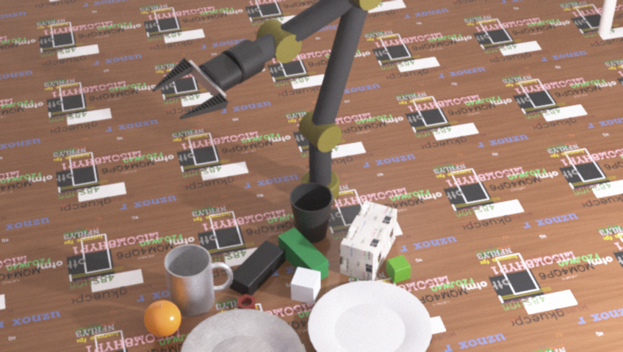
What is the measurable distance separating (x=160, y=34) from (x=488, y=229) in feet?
3.222

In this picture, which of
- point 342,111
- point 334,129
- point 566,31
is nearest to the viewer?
point 334,129

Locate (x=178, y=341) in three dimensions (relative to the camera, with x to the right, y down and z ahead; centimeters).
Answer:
(-23.7, 29.4, 197.5)

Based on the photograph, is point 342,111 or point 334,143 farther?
point 342,111

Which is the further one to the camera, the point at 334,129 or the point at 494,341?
the point at 334,129

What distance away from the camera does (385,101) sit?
8.159 ft

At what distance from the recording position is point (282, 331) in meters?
1.969

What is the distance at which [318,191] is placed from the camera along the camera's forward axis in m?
2.151

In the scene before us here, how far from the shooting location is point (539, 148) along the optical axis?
7.753 feet

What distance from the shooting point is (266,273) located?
2.068 meters

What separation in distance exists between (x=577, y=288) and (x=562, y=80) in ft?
2.121

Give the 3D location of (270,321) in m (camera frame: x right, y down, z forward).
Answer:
(-0.073, 0.260, 1.984)

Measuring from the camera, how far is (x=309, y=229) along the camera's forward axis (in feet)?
6.971

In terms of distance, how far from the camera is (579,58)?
8.546 feet

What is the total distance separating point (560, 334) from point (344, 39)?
25.85 inches

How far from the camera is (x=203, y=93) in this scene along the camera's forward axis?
2.513 m

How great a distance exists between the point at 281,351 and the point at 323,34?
98.8 centimetres
